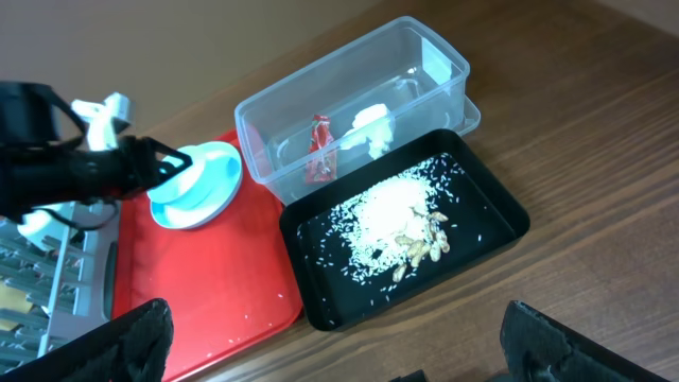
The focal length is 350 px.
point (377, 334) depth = 38.6 cm
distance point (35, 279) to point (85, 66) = 40.6 cm
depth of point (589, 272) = 35.1 cm
